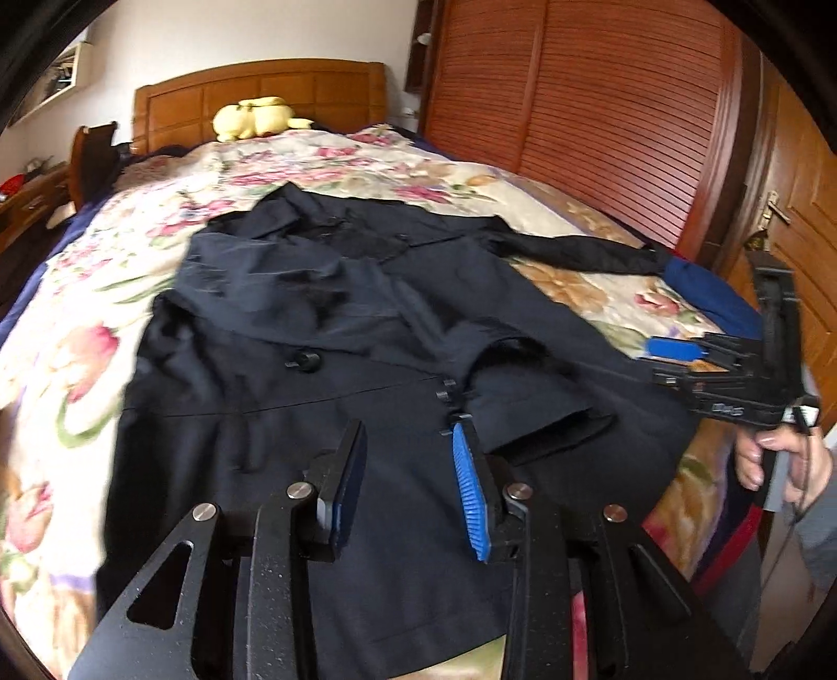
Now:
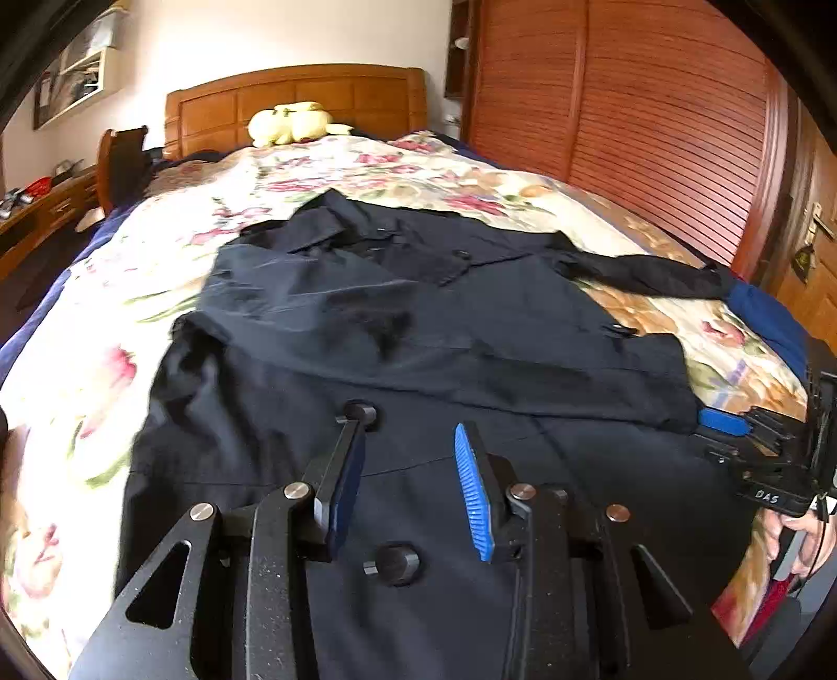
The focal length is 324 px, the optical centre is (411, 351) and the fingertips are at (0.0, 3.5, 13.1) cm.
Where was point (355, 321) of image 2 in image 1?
[303, 294]
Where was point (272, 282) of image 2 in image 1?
[235, 265]
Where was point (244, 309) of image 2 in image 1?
[210, 287]
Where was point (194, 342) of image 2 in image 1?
[172, 313]
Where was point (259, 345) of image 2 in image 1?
[221, 316]
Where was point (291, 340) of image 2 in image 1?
[248, 312]
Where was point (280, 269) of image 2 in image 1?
[243, 253]
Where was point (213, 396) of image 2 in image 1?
[188, 353]
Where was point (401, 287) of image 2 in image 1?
[346, 266]
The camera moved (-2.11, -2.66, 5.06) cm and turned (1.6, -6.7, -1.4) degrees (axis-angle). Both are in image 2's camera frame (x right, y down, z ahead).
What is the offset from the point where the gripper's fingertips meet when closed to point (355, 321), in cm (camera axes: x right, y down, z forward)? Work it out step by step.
Match in image 1: (303, 294)
Lens distortion: too large to triangulate
Depth by eye ~ 25.5 cm
Right of the camera = (x - centre x) * depth / focal length = (355 - 411) * 25.5 / 324 = -4.4 cm
Down from the camera = (y - centre y) * depth / focal length = (321 - 351) * 25.5 / 324 = -2.4 cm
From the fingertips = (right, down, depth) - fingertips = (-4.4, -2.4, 25.5) - (0.0, 3.5, 13.1) = (-4.4, -5.9, 12.4) cm
Between the fingers? no
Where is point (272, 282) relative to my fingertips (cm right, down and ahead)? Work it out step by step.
Match in image 1: (235, 265)
Lens distortion: too large to triangulate
Depth by eye ~ 29.6 cm
Right of the camera ~ -13.7 cm
Down from the camera ~ -6.8 cm
From the fingertips = (right, down, depth) - fingertips = (-13.7, -6.8, 29.6) - (0.0, 3.5, 13.1) = (-13.7, -10.3, 16.5) cm
Between the fingers? no
